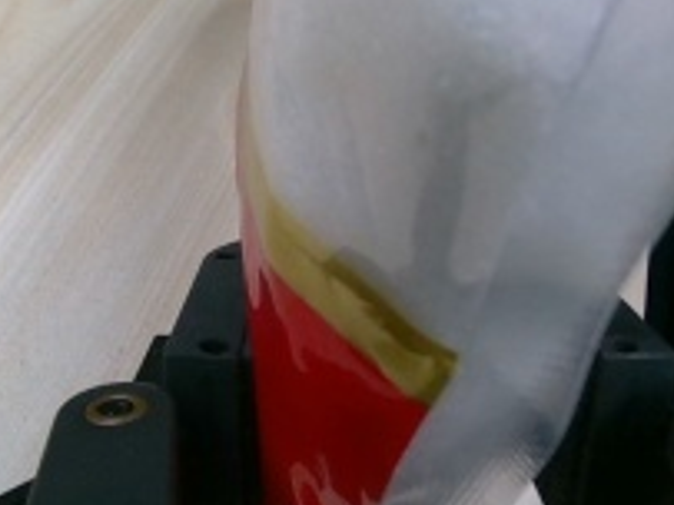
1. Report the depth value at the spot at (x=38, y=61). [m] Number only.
0.266
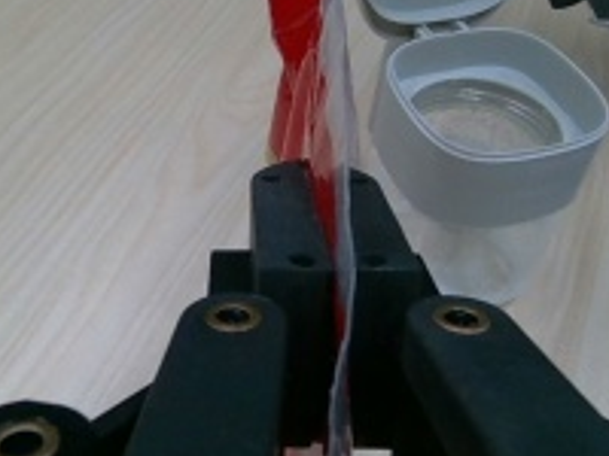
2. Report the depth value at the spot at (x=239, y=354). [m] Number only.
0.070
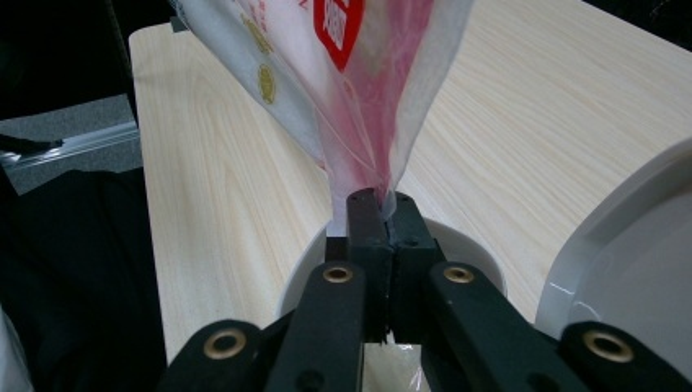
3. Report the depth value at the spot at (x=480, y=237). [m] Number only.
0.257
